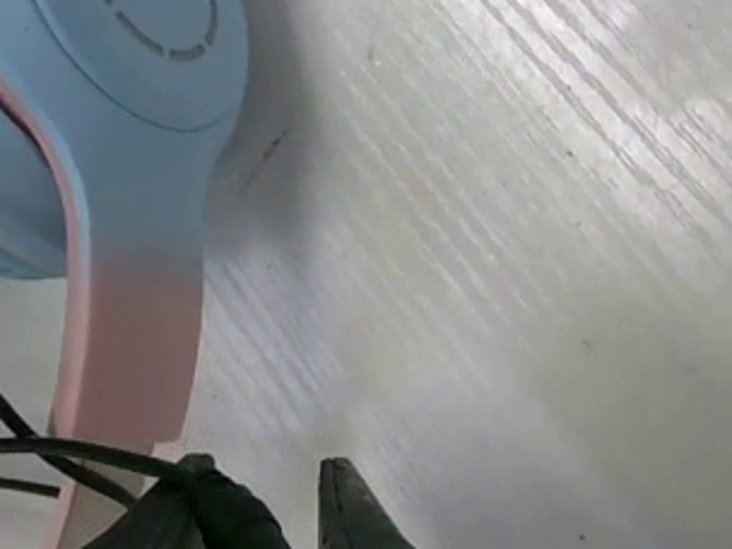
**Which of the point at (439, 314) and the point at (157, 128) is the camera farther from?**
The point at (439, 314).

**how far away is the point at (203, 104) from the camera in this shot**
Approximately 17.0 cm.

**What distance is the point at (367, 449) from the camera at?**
Approximately 19.9 cm.

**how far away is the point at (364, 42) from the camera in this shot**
Approximately 19.2 cm.

